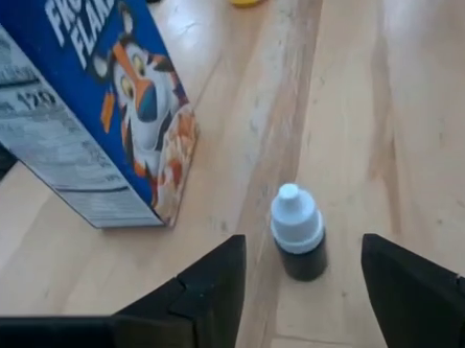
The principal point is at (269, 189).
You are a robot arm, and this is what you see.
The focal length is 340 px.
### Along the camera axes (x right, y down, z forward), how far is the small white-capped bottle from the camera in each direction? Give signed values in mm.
(9, 13, 107)

